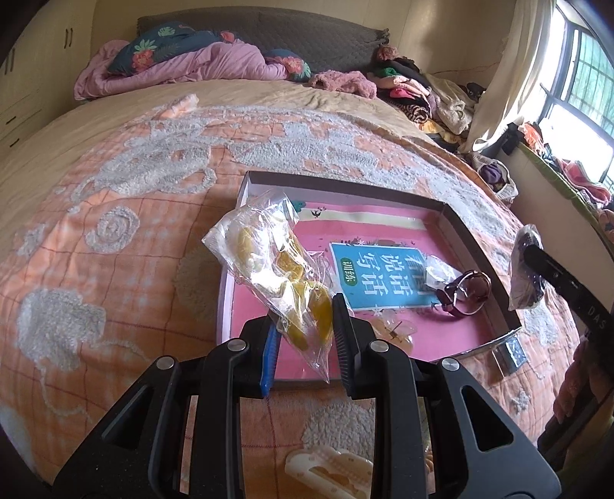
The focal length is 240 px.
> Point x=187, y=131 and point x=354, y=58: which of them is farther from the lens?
point x=354, y=58
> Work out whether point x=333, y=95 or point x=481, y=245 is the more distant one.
point x=333, y=95
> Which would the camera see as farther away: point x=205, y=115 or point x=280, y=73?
point x=280, y=73
